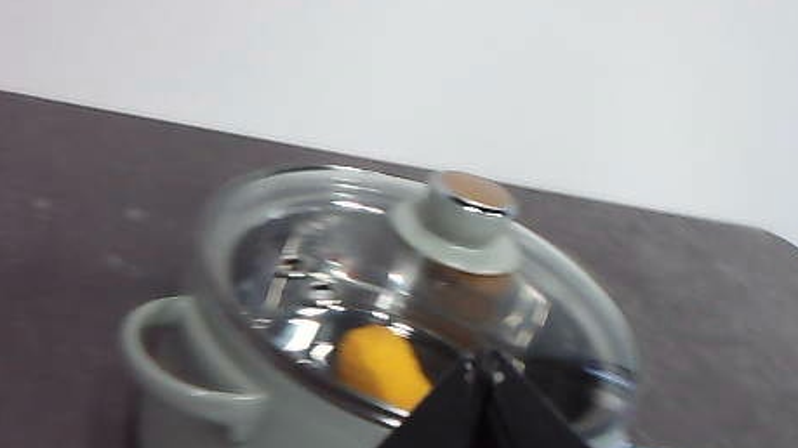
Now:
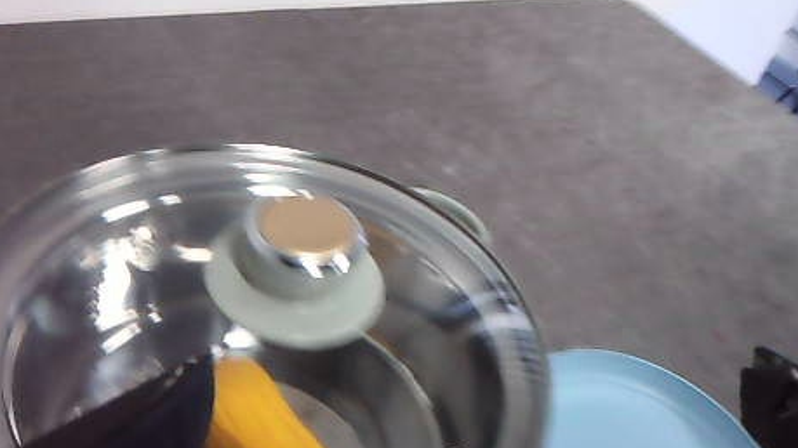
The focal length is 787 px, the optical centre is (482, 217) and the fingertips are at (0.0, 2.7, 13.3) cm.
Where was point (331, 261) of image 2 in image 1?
[489, 211]
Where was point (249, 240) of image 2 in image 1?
[429, 196]
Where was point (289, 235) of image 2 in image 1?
[461, 188]
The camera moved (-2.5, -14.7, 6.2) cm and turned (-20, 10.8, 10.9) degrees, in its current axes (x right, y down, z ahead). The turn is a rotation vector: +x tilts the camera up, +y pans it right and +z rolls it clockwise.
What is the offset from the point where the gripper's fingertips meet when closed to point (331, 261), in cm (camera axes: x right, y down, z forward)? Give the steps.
Match in image 1: (489, 211)
Lens distortion: small
Without the rotation = (489, 211) rotated by (20, -10.8, -10.9) degrees = (305, -64)
Parallax in y = -64 − 261 = -325 px
Pixels from centre = -64 − 217 = -281 px
Depth = (focal length × move down − pixels from centre × move ahead) ÷ parallax = (787 × (-14.7) − (-281) × 6.2) ÷ (-325) = (-11568.9 − (-1742.2)) ÷ (-325) = -9826.7 ÷ (-325) = 30.2 cm
Right of the camera = (x − centre x) × depth ÷ focal length = (331 − 482) × 30.2 ÷ 787 = -5.8 cm
Down from the camera = (y − centre y) × depth ÷ focal length = (261 − 217) × 30.2 ÷ 787 = 1.7 cm
From the fingertips = (right, down, depth) − fingertips = (-5.8, 1.7, 30.2) − (0.0, 2.7, 13.3) = (-5.8, -1.0, 16.9) cm
Would closing now pinch that exact spot? no
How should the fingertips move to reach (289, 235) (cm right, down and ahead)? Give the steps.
Match in image 1: (461, 188)
Lens distortion: small
Without the rotation = (461, 188) rotated by (20, -10.8, -10.9) degrees = (268, -86)
Parallax in y = -86 − 235 = -321 px
Pixels from centre = -86 − 217 = -303 px
Depth = (focal length × move down − pixels from centre × move ahead) ÷ parallax = (787 × (-14.7) − (-303) × 6.2) ÷ (-321) = (-11568.9 − (-1878.6)) ÷ (-321) = -9690.3 ÷ (-321) = 30.2 cm
Right of the camera = (x − centre x) × depth ÷ focal length = (289 − 482) × 30.2 ÷ 787 = -7.4 cm
Down from the camera = (y − centre y) × depth ÷ focal length = (235 − 217) × 30.2 ÷ 787 = 0.7 cm
From the fingertips = (right, down, depth) − fingertips = (-7.4, 0.7, 30.2) − (0.0, 2.7, 13.3) = (-7.4, -2.0, 16.9) cm
Would closing now pinch that exact spot? no
